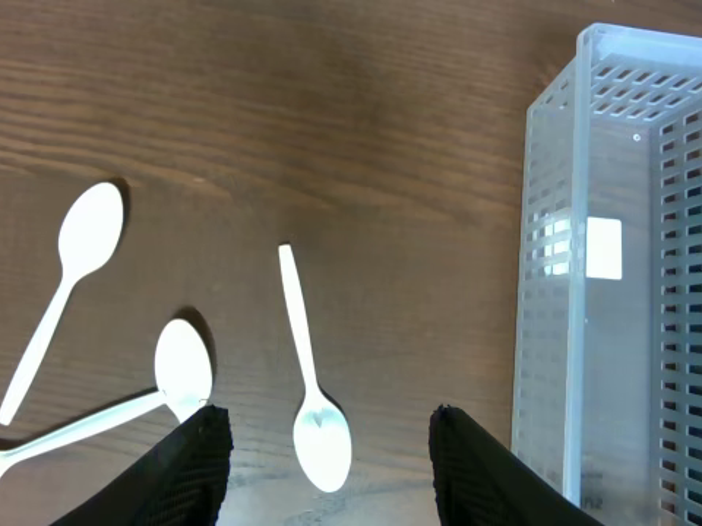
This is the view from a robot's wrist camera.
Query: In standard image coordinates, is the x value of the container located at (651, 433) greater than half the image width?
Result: yes
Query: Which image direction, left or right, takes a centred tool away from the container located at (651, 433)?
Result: left
